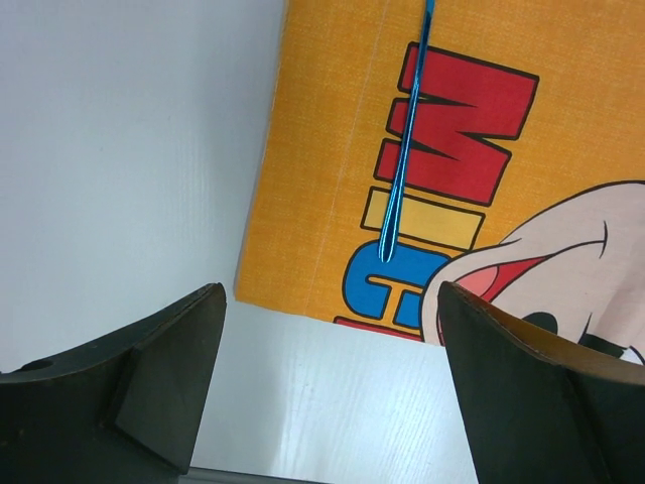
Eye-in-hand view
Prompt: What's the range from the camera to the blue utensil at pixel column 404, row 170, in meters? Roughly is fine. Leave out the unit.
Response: 0.23

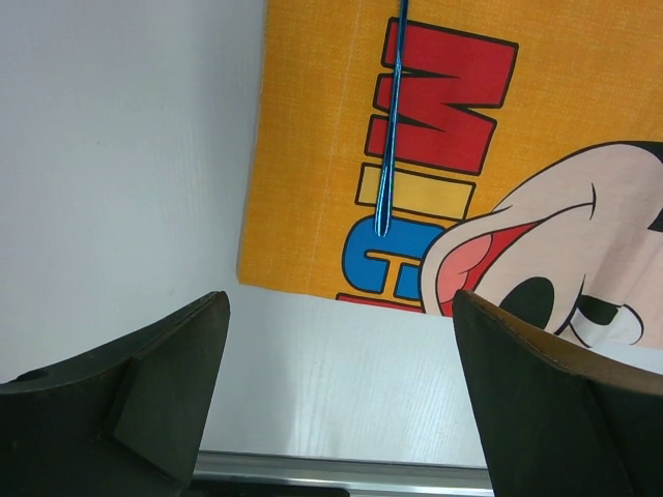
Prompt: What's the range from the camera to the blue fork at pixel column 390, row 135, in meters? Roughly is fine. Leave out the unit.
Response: 0.24

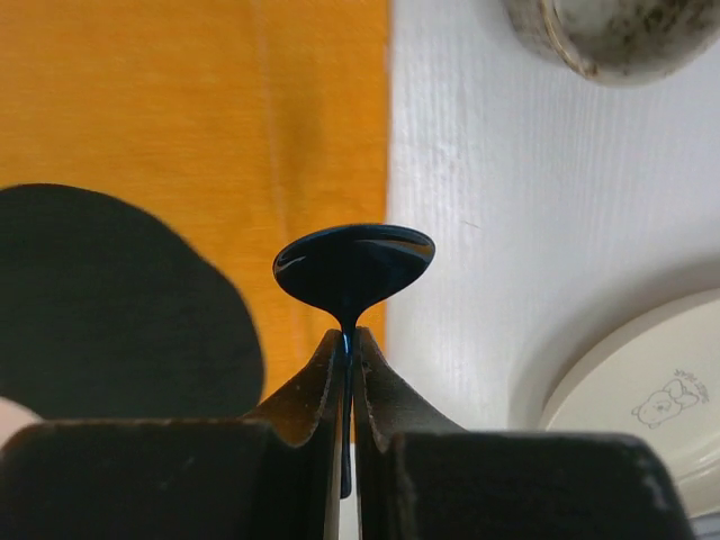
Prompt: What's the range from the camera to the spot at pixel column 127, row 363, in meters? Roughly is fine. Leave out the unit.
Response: 0.23

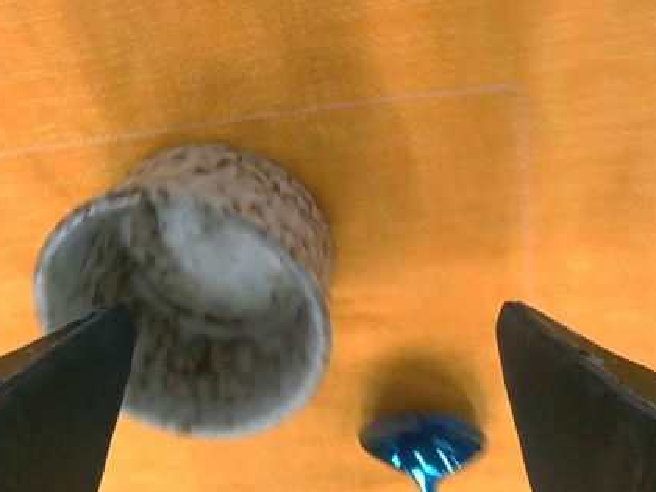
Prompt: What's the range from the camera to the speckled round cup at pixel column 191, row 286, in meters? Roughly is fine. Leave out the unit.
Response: 0.18

